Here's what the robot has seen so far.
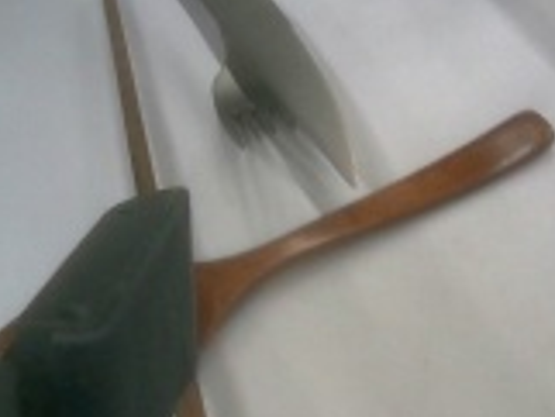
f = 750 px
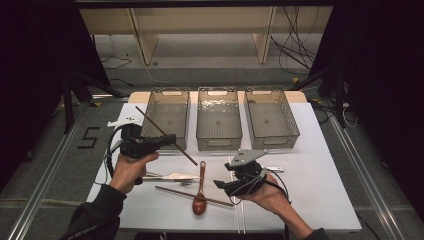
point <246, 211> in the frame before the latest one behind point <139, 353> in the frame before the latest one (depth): 16 centimetres
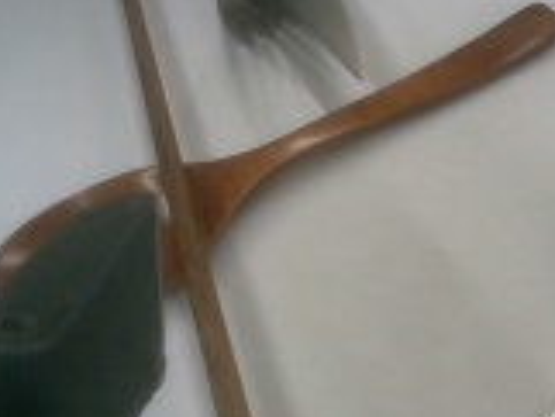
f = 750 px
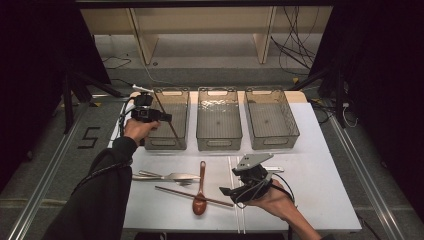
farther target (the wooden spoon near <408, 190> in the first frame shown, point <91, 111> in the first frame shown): Point <91, 111> in the first frame shown
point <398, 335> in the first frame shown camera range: 21 centimetres
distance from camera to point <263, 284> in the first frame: 22 centimetres
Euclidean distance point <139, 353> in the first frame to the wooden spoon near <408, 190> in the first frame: 16 centimetres
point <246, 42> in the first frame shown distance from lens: 26 centimetres
